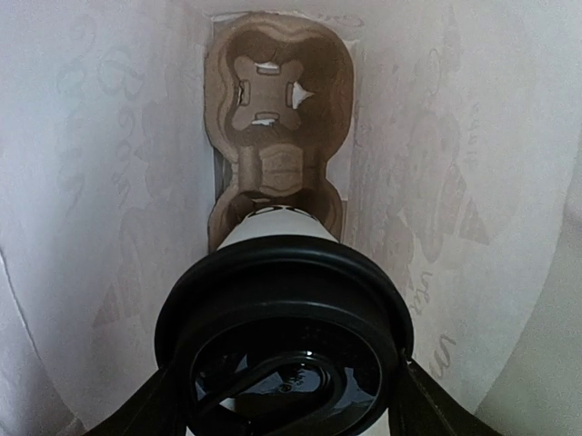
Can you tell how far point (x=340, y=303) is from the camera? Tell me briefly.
Point (x=340, y=303) is at a depth of 3.0 in.
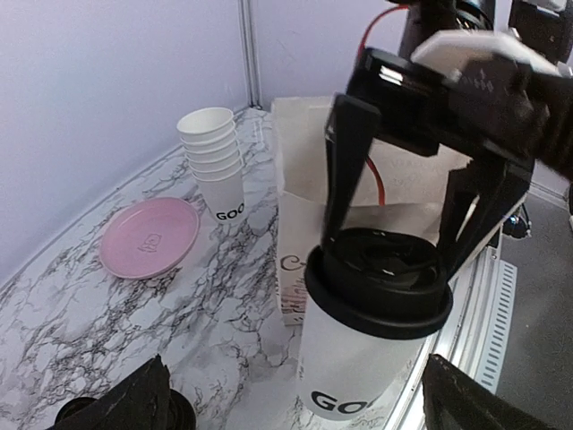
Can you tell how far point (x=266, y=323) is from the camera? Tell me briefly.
Point (x=266, y=323) is at a depth of 15.8 in.
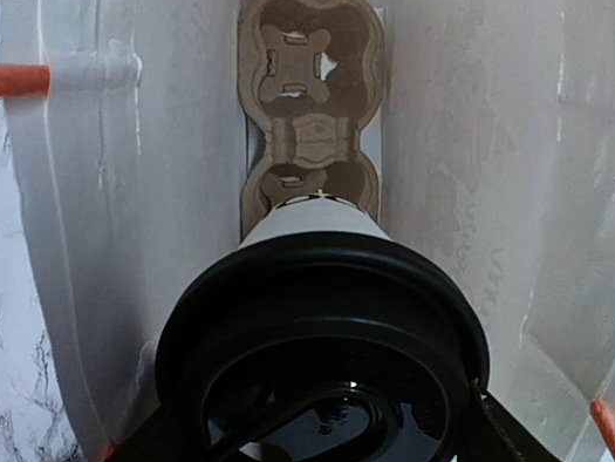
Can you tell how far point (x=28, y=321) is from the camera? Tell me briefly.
Point (x=28, y=321) is at a depth of 8.5 in.
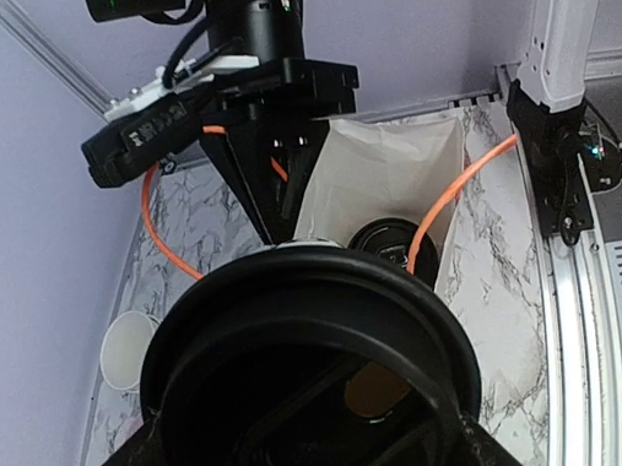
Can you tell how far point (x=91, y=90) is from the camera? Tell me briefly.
Point (x=91, y=90) is at a depth of 28.4 in.
